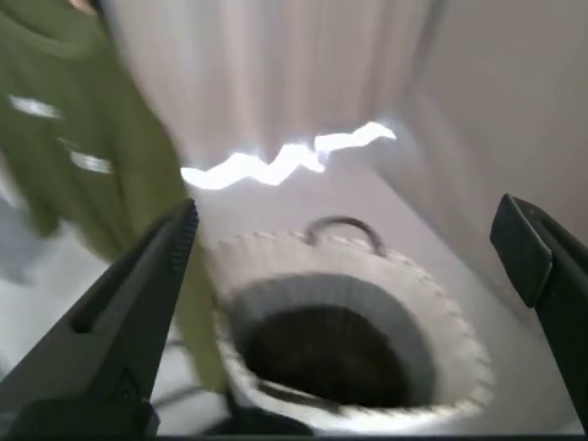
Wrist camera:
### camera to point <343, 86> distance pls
Approximately 148.0cm

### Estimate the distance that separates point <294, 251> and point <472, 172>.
Approximately 73.1cm

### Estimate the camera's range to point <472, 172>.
Approximately 123.6cm

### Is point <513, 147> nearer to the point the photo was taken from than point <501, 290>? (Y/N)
Y

